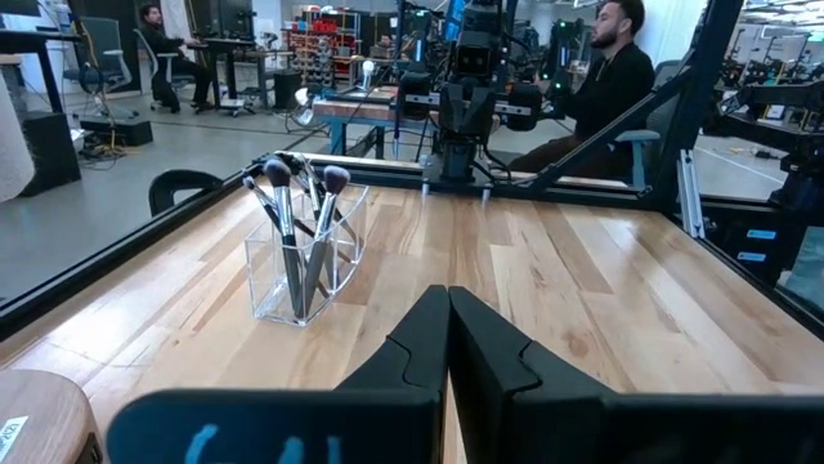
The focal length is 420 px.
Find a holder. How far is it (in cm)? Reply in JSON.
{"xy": [287, 303], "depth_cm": 39.6}
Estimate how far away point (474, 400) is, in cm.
7.9
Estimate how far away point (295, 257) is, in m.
0.369
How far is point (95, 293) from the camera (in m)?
0.399
